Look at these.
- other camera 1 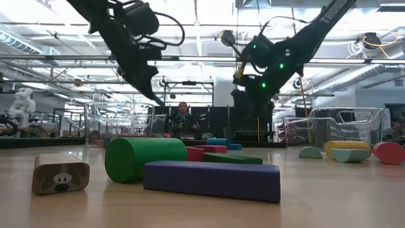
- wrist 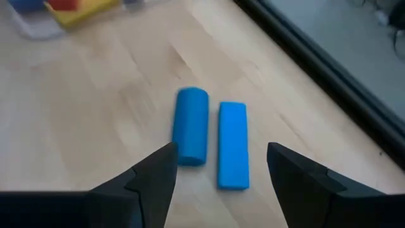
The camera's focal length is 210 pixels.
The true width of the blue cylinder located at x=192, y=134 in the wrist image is 2.9 centimetres.
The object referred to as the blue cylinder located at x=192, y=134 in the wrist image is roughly 6.6 centimetres long.
